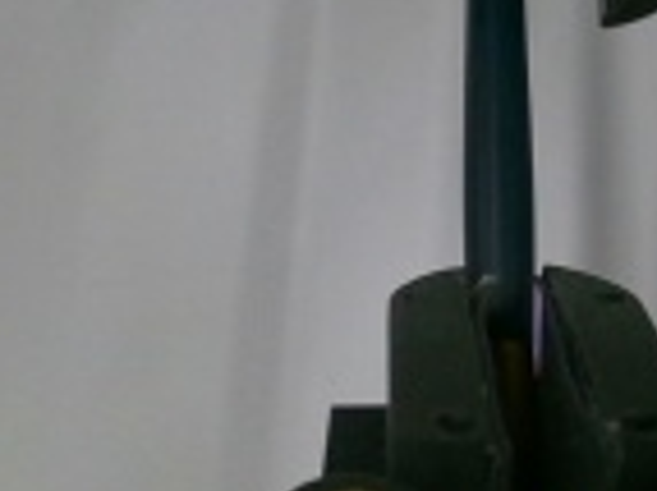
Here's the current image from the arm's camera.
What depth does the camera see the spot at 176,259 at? About 201 mm
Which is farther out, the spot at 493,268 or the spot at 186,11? The spot at 186,11
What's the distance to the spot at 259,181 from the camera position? About 201 mm
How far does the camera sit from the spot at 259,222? About 199 mm
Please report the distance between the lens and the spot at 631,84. About 189 mm
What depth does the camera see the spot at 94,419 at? About 197 mm
